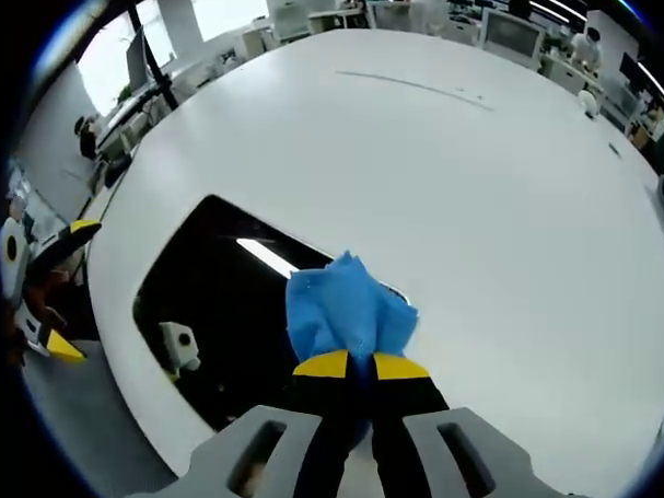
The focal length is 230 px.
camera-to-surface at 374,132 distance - 9.3 inches
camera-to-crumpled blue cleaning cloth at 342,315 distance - 4.8 inches
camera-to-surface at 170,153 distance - 12.4 inches
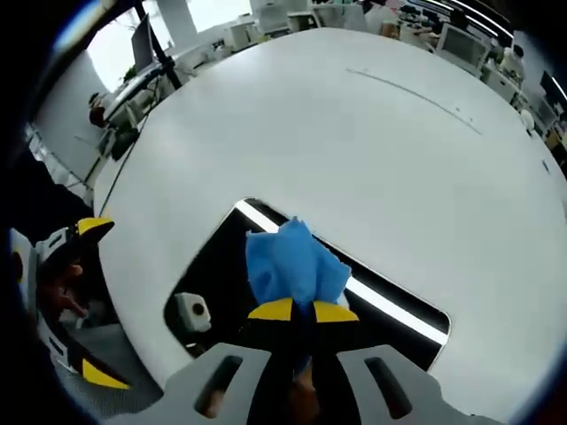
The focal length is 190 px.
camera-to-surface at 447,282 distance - 4.8 inches
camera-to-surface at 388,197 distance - 6.5 inches
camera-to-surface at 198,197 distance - 7.7 inches
